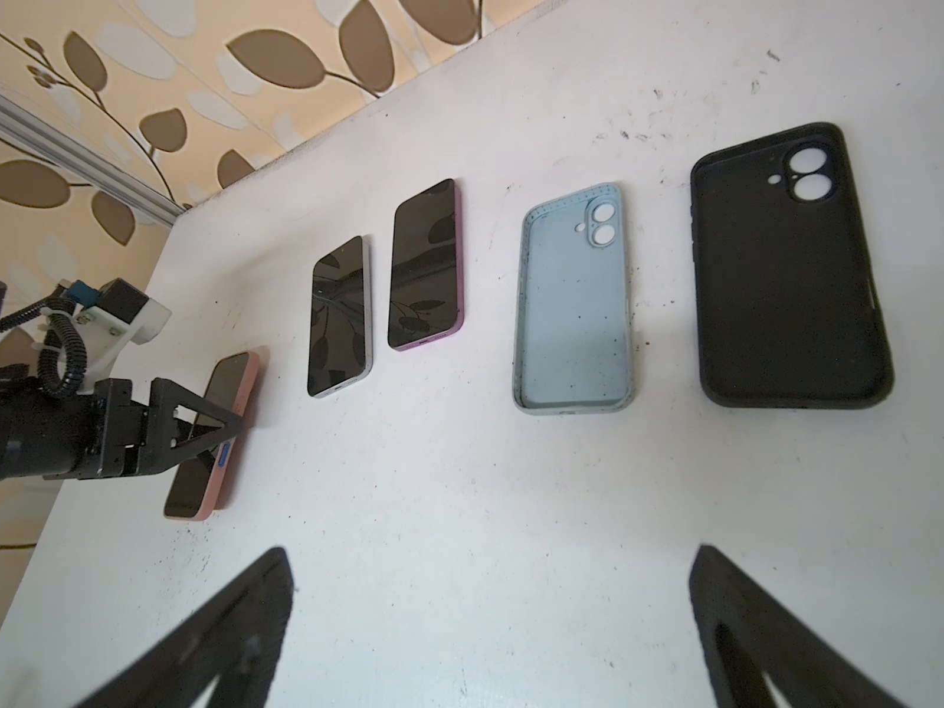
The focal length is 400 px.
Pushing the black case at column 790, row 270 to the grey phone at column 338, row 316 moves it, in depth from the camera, farther
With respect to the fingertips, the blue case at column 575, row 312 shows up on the right side of the frame.
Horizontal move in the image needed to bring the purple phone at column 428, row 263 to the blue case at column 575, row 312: right.
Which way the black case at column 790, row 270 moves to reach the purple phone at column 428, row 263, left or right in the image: left.
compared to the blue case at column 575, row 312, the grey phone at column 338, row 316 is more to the left in this shot.
